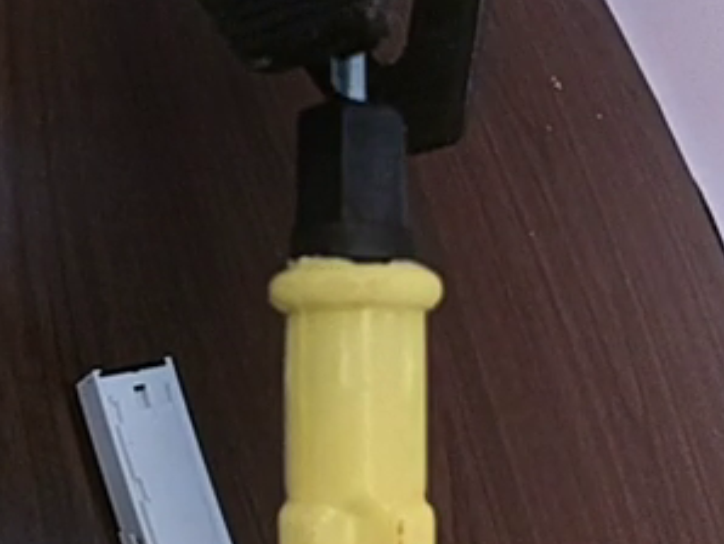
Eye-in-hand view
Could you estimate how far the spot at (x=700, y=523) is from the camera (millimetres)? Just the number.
478
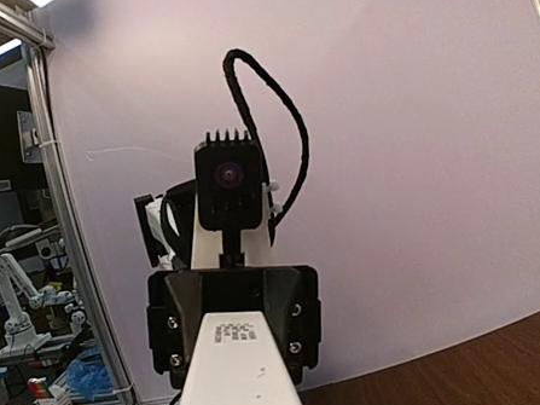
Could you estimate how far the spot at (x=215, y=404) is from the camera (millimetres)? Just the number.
76
